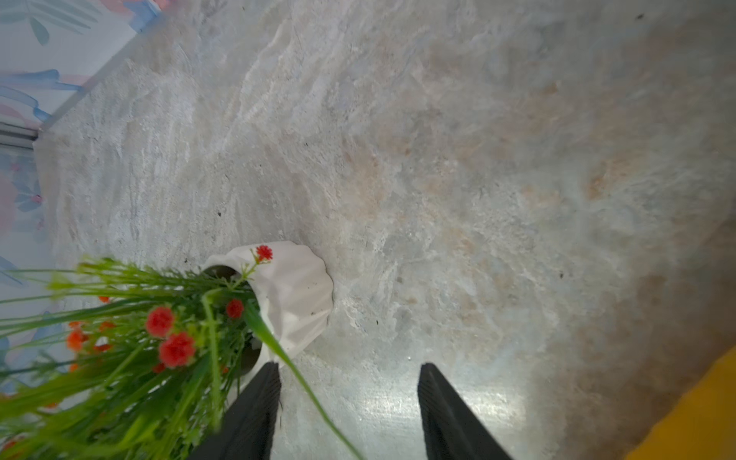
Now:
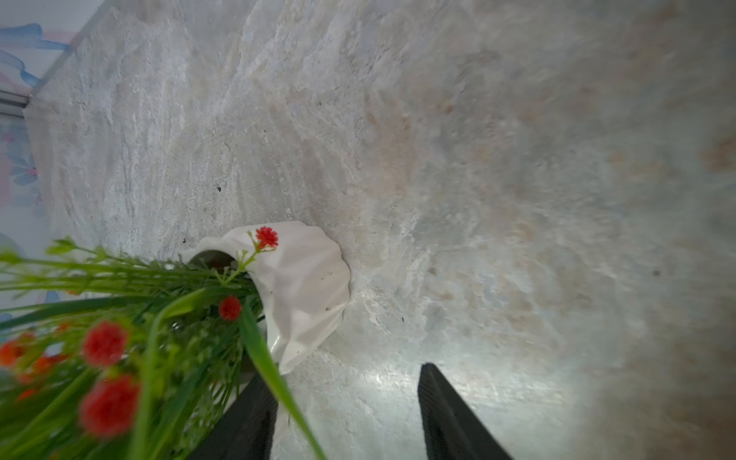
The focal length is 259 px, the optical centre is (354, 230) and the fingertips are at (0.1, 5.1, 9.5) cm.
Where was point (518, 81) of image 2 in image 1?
[456, 132]
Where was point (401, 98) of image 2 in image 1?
[371, 142]
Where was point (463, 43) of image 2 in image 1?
[415, 102]
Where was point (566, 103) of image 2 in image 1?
[490, 149]
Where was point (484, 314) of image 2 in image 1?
[441, 314]
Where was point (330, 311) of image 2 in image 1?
[315, 315]
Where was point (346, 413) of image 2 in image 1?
[331, 410]
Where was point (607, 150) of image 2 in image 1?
[520, 184]
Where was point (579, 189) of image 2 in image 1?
[503, 213]
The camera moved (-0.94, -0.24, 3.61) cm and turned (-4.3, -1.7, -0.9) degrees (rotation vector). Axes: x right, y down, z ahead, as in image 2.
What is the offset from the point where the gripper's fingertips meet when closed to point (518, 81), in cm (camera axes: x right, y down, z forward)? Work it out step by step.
In image 1: (456, 132)
Lens distortion: small
Without the rotation = (456, 132) rotated by (4.3, 1.7, 0.9) degrees = (470, 109)
Disparity in x = 470 - 518 = -48 px
Pixels from centre = 470 - 354 = 116 px
Depth = (focal length * move right - pixels from centre * move ahead) / disparity = (259 * (-0.94) - 116 * 3.61) / (-48) = (-243.46 - 418.76) / (-48) = -662.22 / (-48) = 13.8 cm
Right of the camera: about 8.8 cm
Down from the camera: about -7.4 cm
Offset = (right, down, depth) - fingertips = (8.8, -7.4, 13.8) - (0.1, 5.1, 9.5) = (8.7, -12.5, 4.3) cm
Between the fingers? no
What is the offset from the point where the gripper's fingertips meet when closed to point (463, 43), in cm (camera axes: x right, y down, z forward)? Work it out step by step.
In image 1: (415, 102)
Lens distortion: small
Without the rotation = (415, 102) rotated by (4.3, 1.7, 0.9) degrees = (428, 77)
Disparity in x = 428 - 463 = -35 px
Pixels from centre = 428 - 354 = 74 px
Depth = (focal length * move right - pixels from centre * move ahead) / disparity = (259 * (-0.94) - 74 * 3.61) / (-35) = (-243.46 - 267.14) / (-35) = -510.6 / (-35) = 14.6 cm
Right of the camera: about 6.2 cm
Down from the camera: about -9.9 cm
Offset = (right, down, depth) - fingertips = (6.2, -9.9, 14.6) - (0.1, 5.1, 9.5) = (6.1, -15.0, 5.1) cm
Between the fingers? no
